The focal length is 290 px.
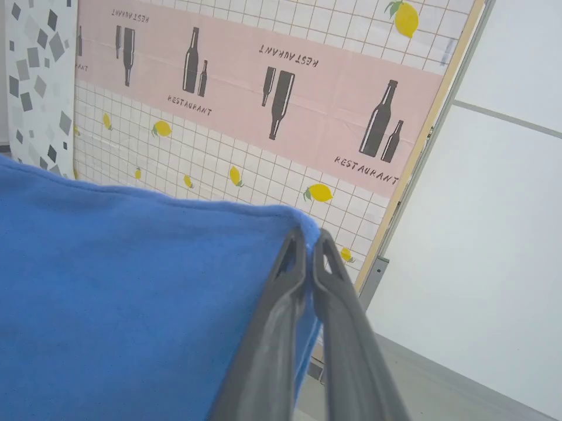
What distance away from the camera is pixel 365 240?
2.617ft

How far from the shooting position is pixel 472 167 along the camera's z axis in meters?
0.796

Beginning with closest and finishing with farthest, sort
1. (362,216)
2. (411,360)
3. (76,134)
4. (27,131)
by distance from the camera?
(362,216)
(411,360)
(76,134)
(27,131)

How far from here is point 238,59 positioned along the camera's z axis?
32.66 inches

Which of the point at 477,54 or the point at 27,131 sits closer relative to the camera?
the point at 477,54

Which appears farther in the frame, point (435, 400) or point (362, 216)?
point (435, 400)

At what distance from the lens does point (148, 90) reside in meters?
1.004

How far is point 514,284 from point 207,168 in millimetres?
1030

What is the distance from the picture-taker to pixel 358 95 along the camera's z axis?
0.712 meters

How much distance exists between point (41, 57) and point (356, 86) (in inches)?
52.19

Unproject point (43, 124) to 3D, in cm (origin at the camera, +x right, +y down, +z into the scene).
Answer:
(-107.4, -38.8, 133.5)

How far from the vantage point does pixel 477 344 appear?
0.907m

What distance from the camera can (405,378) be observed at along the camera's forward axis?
3.280 ft

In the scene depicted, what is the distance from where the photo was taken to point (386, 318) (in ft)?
3.374

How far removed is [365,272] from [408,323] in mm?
353

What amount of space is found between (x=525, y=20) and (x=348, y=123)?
514 millimetres

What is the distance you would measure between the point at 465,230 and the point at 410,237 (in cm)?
16.3

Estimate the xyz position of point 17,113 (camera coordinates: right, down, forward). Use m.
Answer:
(-1.261, -0.467, 1.405)

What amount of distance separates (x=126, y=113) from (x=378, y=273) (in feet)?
3.500

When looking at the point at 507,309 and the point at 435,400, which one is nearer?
the point at 507,309

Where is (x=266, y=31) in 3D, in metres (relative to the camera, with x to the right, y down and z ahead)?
(-0.039, -0.483, 0.773)

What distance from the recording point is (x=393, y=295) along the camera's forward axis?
996 mm

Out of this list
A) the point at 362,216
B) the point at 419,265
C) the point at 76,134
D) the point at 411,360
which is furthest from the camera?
the point at 76,134
